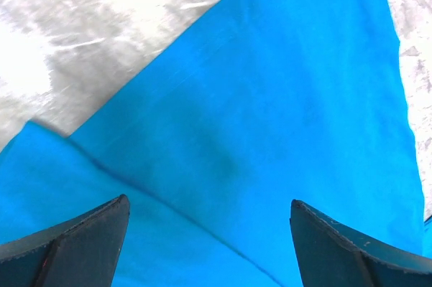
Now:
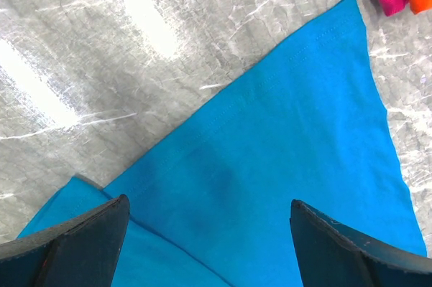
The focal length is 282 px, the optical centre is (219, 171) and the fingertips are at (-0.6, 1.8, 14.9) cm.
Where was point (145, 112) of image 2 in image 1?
[115, 37]
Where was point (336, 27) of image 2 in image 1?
out of view
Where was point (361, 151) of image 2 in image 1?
[368, 92]
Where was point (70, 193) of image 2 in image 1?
[28, 141]
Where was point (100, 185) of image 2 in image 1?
[66, 132]
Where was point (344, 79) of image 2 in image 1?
[354, 1]
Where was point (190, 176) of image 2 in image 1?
[173, 120]
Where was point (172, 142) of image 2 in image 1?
[149, 77]
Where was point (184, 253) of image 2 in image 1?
[170, 209]
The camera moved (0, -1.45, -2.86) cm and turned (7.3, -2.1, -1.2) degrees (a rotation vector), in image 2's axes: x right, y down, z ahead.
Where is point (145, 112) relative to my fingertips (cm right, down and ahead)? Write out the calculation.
Same point in image 1: (115, 37)
Lens distortion: small
Without the rotation = (115, 37) rotated by (-7.3, 2.1, 1.2) degrees = (134, 78)
Shift in y = 78 - 112 = -34 px
Pixels from centre = 78 - 171 = -93 px
Depth = (focal length × move down - pixels from centre × move ahead) / shift = (282 × (-1.45) - (-93) × (-2.86)) / (-34) = (-408.9 - 265.98) / (-34) = -674.88 / (-34) = 19.8 cm
Right of the camera = (x - centre x) × depth / focal length = (145 - 219) × 19.8 / 282 = -5.2 cm
Down from the camera = (y - centre y) × depth / focal length = (112 - 171) × 19.8 / 282 = -4.1 cm
From the fingertips = (right, down, depth) - fingertips = (-5.2, -4.1, 19.8) - (-0.6, 1.8, 14.9) = (-4.6, -5.9, 4.9) cm
Between the fingers? no
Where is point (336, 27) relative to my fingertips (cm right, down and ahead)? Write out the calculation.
Same point in image 1: out of view, so can't triangulate
Estimated depth ≈ 21.3 cm
Right of the camera ≈ 9.0 cm
Down from the camera ≈ -11.0 cm
From the fingertips = (right, down, depth) - fingertips = (9.0, -11.0, 21.3) - (-0.6, 1.8, 14.9) = (9.6, -12.8, 6.4) cm
Between the fingers? no
